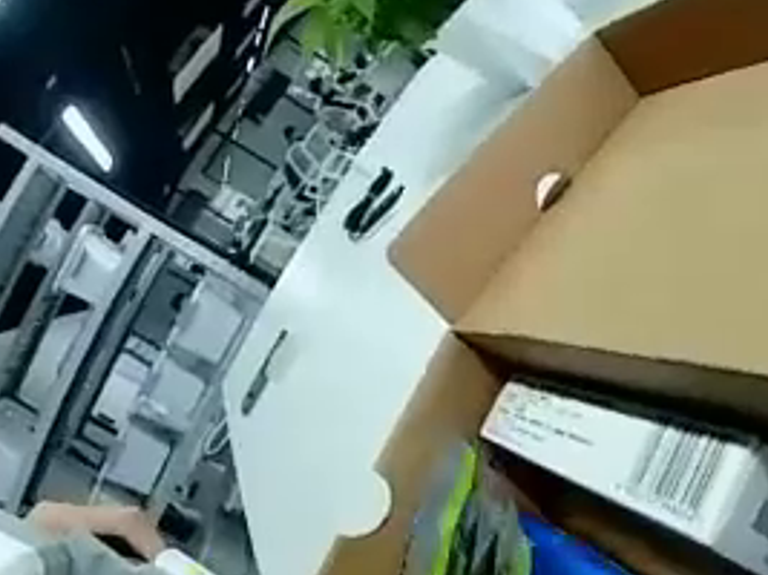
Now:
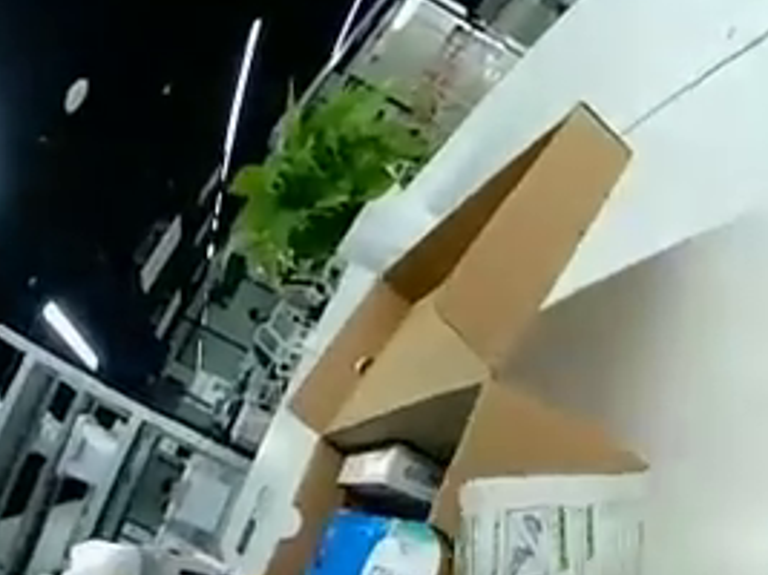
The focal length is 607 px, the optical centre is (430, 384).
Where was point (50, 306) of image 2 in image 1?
[68, 107]
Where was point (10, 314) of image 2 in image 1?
[19, 115]
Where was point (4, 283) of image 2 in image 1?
[17, 82]
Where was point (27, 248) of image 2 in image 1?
[46, 47]
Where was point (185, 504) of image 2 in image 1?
[190, 328]
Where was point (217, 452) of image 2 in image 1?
[231, 275]
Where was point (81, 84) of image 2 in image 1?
out of view
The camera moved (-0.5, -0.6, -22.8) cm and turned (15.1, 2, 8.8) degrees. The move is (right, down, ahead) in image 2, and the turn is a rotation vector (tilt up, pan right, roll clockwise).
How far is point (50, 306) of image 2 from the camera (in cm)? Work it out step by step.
Same point in image 1: (68, 107)
Lens distortion: too large to triangulate
Depth ≈ 376.4 cm
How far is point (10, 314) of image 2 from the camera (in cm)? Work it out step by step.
Same point in image 1: (19, 115)
Lens distortion: too large to triangulate
Depth ≈ 330.1 cm
